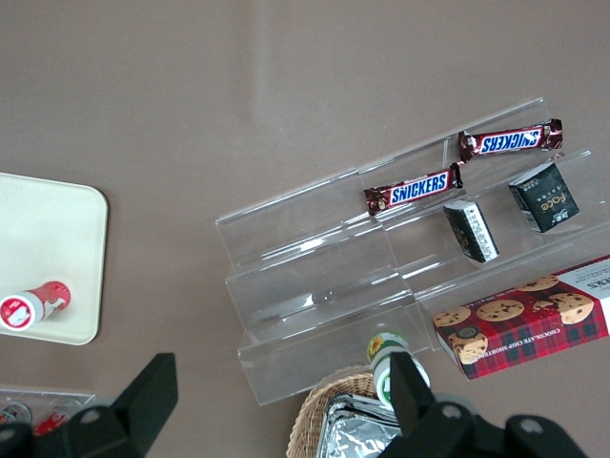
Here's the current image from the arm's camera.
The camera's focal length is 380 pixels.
Input: What depth would a depth sensor at the camera report for the point at 381,205 in cm? No need to be exact.
Output: About 53 cm
Input: The point at 349,414 — depth in cm? No need to be exact.
Output: About 54 cm
Input: Estimate depth: the point at 155,131. (Unit: cm) No need to be exact.
Output: About 57 cm
Input: Which has the larger distance to the camera, the point at 263,137 or the point at 156,410?
Output: The point at 263,137
